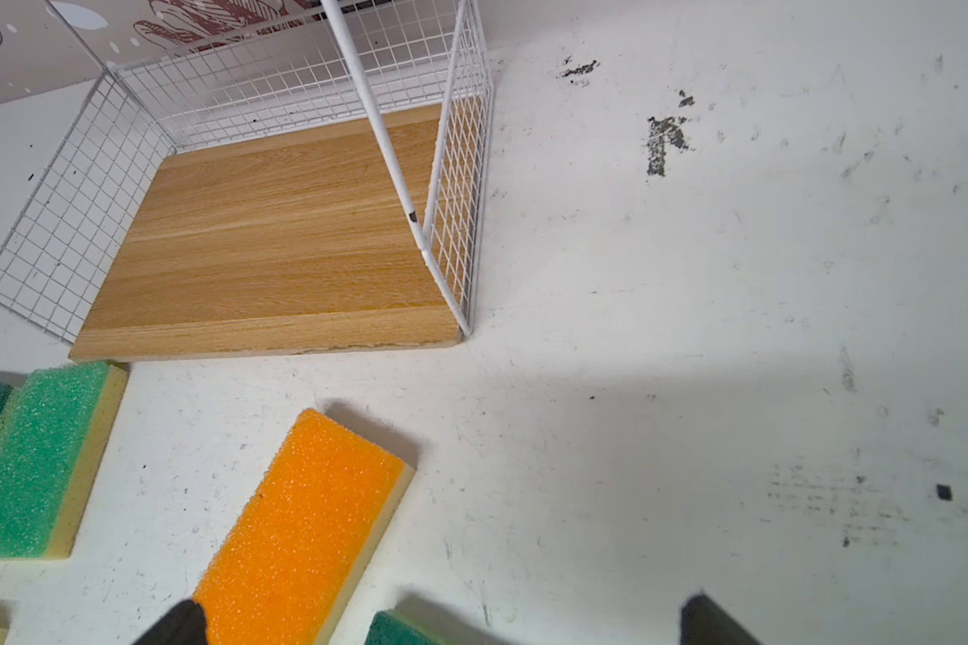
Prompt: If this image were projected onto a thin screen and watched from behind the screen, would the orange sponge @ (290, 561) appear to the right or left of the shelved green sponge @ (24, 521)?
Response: left

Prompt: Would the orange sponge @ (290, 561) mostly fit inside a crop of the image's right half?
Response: no

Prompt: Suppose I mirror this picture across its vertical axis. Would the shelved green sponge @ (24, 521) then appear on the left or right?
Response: right

